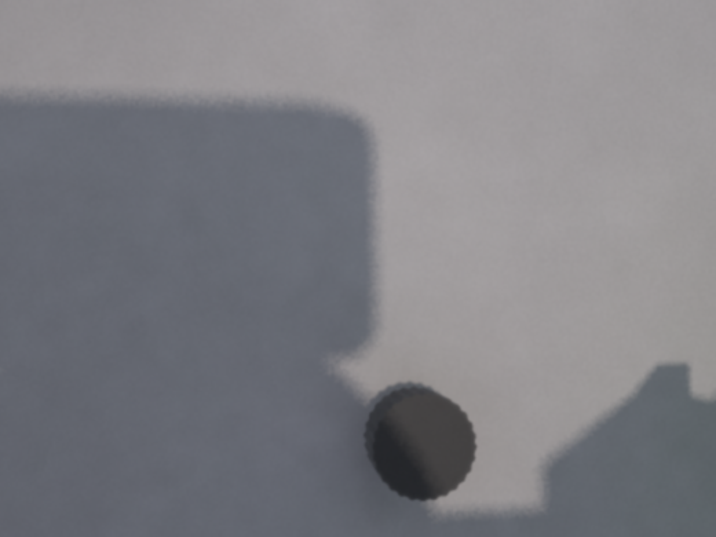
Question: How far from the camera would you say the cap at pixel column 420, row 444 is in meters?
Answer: 0.127

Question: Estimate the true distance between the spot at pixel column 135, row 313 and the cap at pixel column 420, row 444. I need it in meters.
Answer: 0.052

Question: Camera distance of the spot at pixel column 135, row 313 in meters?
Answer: 0.136

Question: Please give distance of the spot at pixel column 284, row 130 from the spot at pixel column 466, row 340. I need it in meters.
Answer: 0.049

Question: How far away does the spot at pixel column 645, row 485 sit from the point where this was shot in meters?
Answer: 0.143

